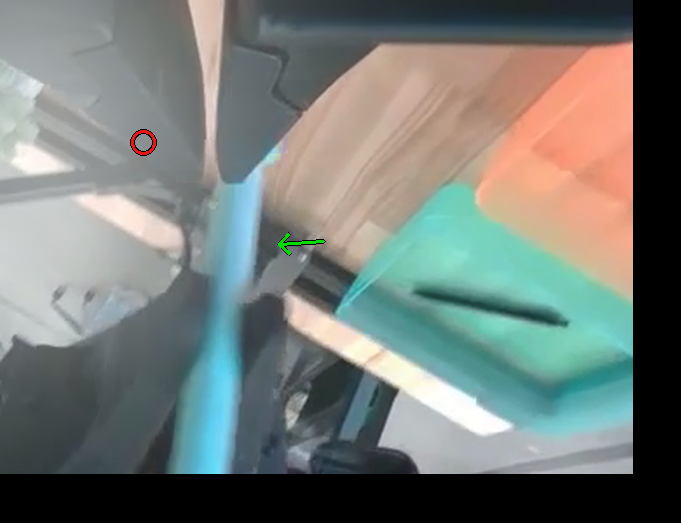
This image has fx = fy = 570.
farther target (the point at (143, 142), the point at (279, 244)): the point at (279, 244)
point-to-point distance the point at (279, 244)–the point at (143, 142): 51 centimeters
